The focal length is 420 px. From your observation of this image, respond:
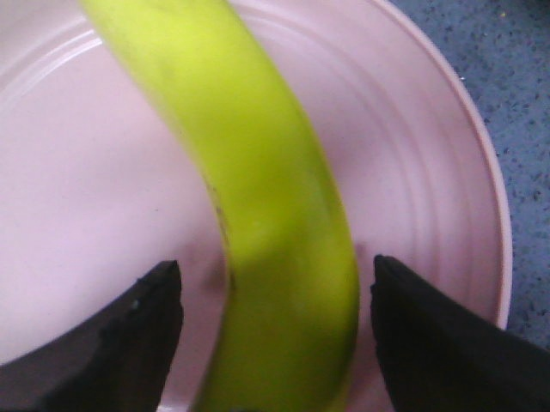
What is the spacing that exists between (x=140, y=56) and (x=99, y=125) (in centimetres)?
3.1

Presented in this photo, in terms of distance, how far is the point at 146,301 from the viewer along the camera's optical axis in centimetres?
8.8

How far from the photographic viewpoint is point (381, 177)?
0.485ft

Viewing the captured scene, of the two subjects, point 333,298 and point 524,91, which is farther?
point 524,91

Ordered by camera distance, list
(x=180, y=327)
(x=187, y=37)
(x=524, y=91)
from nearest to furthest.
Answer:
(x=180, y=327)
(x=187, y=37)
(x=524, y=91)

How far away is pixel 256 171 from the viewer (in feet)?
0.424

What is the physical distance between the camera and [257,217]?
0.420 ft

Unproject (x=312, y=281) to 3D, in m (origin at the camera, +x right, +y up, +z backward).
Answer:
(0.011, -0.027, -0.124)

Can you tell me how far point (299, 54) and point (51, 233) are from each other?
0.107 m

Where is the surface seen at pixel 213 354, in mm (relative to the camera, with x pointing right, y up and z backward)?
(-19, -52, -133)

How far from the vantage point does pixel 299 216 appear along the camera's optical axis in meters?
0.128

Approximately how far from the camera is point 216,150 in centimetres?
13.2

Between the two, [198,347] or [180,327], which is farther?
[198,347]

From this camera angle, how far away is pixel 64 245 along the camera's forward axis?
0.141 metres

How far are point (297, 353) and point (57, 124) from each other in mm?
112

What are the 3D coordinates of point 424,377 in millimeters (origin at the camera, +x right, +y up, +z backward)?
(29, -37, -84)

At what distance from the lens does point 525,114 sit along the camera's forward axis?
16.1cm

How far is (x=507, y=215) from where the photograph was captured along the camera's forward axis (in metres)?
0.129

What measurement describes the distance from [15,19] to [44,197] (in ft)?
0.214

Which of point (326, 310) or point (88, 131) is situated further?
point (88, 131)

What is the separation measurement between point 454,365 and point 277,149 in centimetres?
7.8

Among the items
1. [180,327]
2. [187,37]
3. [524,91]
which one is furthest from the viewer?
[524,91]
